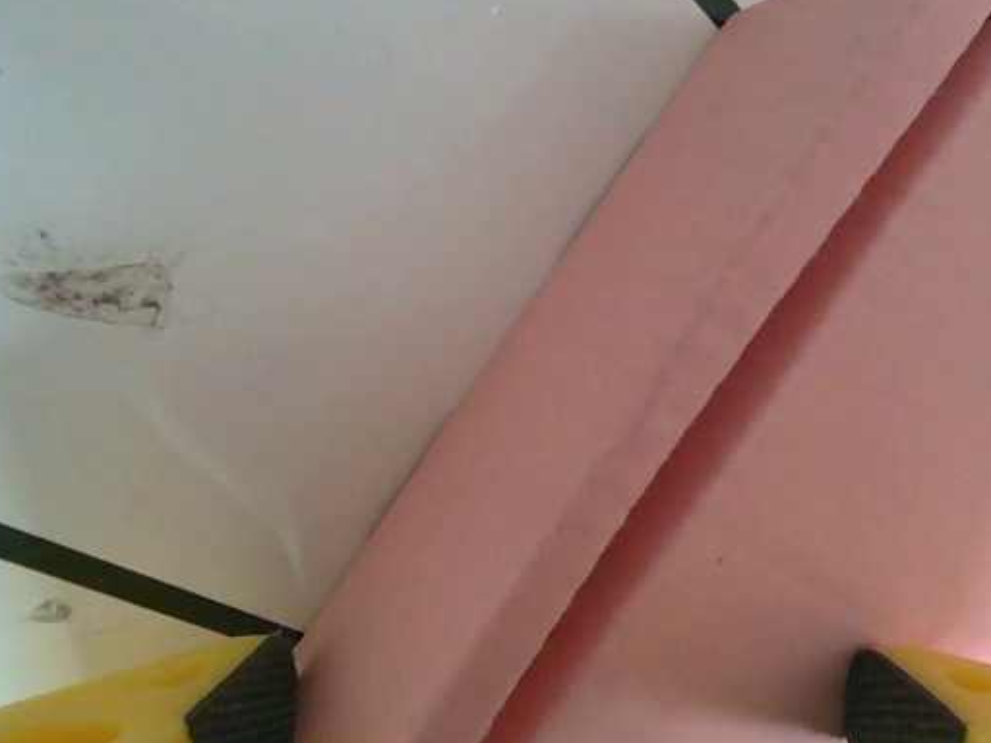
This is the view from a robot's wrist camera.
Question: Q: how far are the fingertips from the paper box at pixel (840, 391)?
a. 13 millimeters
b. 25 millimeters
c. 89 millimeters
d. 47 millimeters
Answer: d

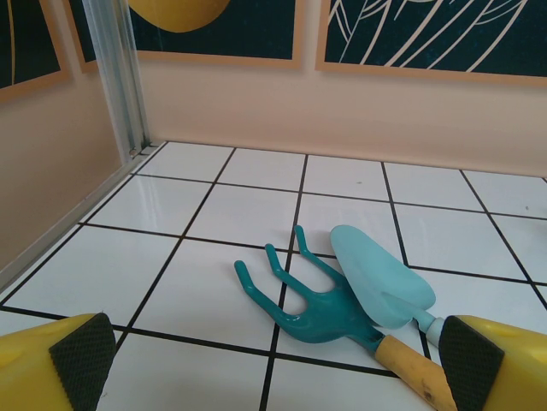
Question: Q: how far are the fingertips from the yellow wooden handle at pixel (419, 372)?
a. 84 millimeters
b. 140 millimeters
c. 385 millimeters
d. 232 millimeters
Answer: b

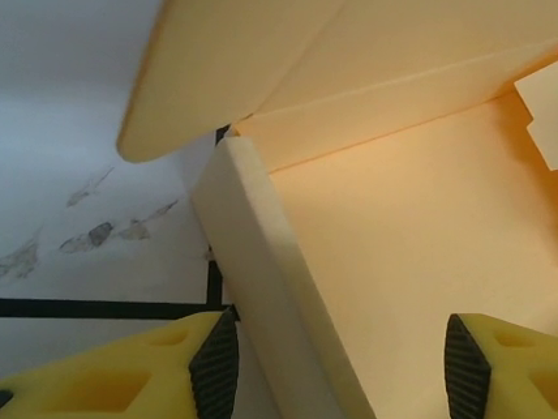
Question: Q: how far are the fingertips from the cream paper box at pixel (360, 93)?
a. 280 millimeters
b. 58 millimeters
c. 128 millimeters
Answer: b

